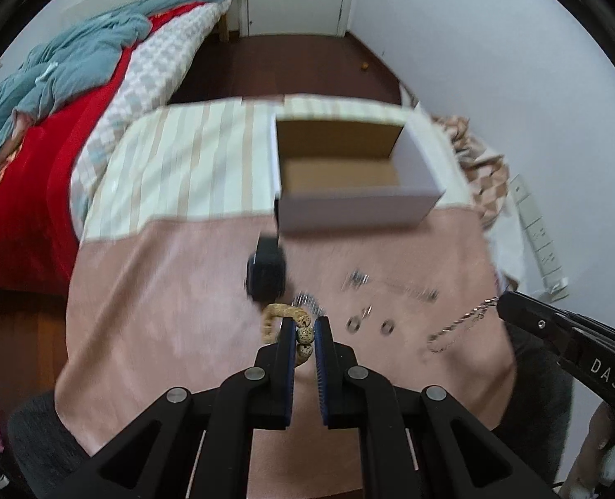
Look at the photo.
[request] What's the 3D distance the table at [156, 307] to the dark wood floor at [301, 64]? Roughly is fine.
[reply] Approximately 169 cm
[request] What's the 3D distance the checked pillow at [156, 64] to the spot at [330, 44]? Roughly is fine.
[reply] Approximately 174 cm
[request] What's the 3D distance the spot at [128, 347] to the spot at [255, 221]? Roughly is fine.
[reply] Approximately 21 cm
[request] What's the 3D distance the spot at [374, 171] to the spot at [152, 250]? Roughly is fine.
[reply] Approximately 30 cm
